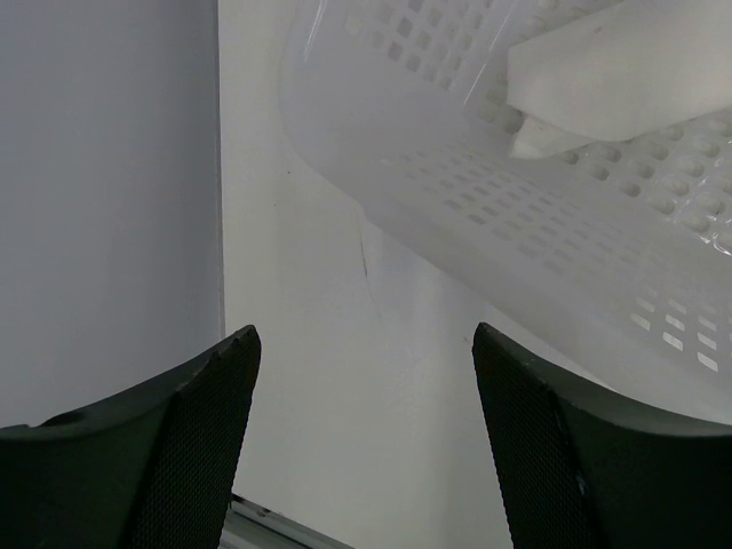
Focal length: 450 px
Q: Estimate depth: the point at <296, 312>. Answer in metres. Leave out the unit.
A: 0.323
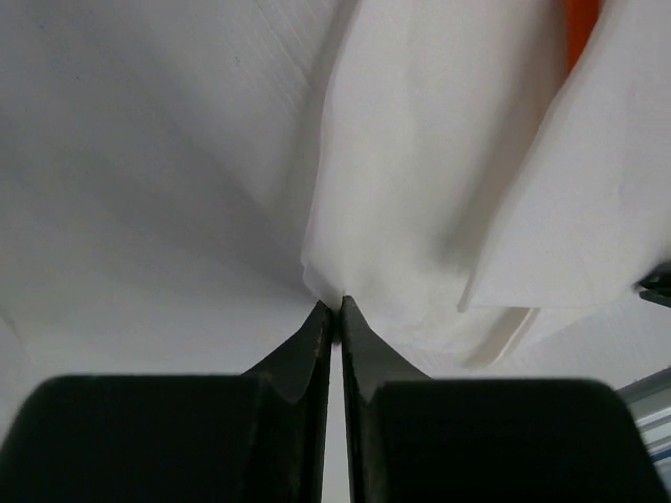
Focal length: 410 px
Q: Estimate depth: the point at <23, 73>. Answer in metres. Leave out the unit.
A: 0.093
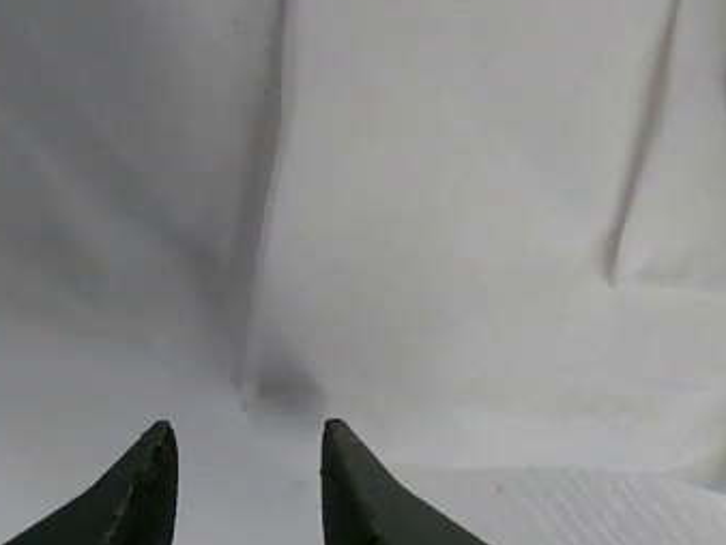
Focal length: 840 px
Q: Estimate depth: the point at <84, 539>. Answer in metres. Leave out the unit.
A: 0.084
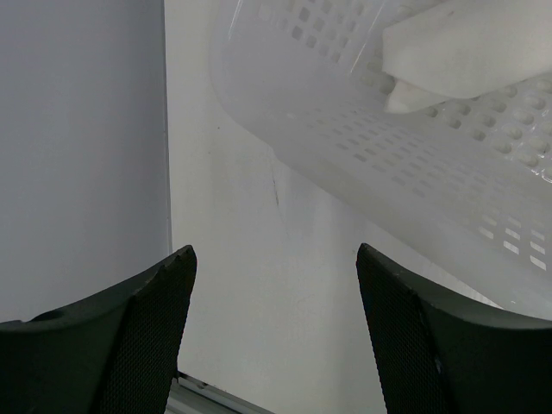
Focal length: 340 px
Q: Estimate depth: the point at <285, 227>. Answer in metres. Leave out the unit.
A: 0.288
